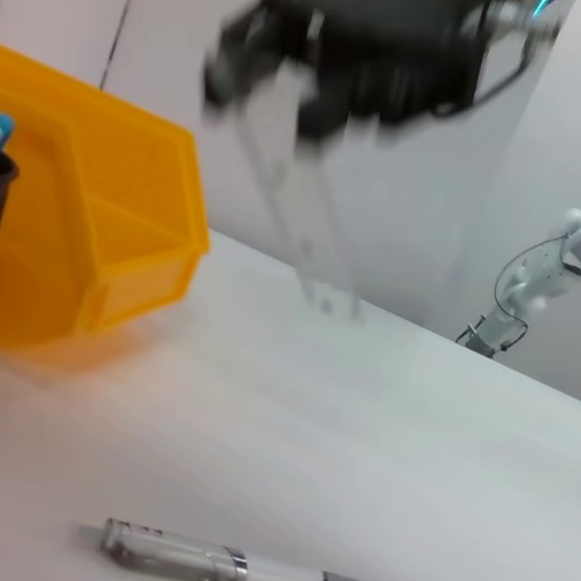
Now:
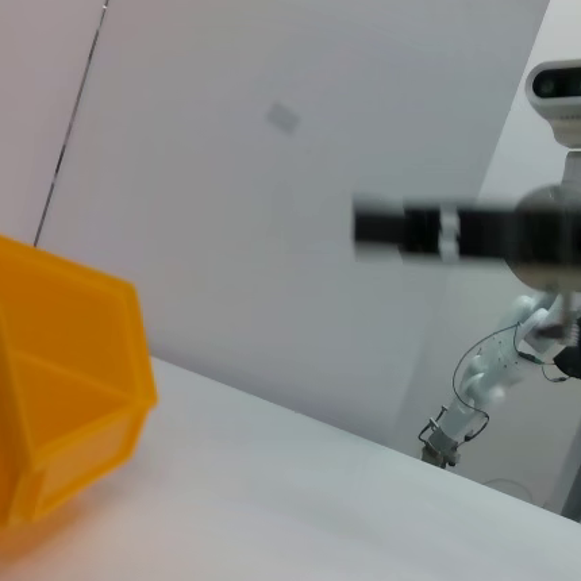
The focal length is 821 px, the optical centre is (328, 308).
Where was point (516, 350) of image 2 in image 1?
[562, 262]
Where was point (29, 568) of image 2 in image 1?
[90, 380]
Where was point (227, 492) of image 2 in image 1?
[271, 345]
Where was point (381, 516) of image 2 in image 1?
[415, 383]
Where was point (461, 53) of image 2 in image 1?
out of view
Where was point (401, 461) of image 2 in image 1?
[441, 343]
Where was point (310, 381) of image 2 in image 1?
[354, 261]
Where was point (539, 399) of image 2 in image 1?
[580, 315]
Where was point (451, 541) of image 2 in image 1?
[481, 411]
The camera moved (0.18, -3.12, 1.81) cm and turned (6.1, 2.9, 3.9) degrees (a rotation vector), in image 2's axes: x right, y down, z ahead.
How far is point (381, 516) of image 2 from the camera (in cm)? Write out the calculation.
Match in image 1: (415, 383)
Lens distortion: small
Without the rotation = (415, 383) rotated by (-6.1, -2.9, -3.9) degrees = (382, 467)
Parallax in y = 467 - 516 = -49 px
Pixels from centre = 467 - 308 = 159 px
Depth = (focal length · move down - pixels from centre · move ahead) / parallax = (821 · (-3.12) - 159 · 1.81) / (-49) = (-2561.52 - 287.79) / (-49) = -2849.31 / (-49) = 58.1 cm
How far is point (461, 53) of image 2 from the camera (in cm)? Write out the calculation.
Match in image 1: out of view, so can't triangulate
Depth by eye ≈ 75.6 cm
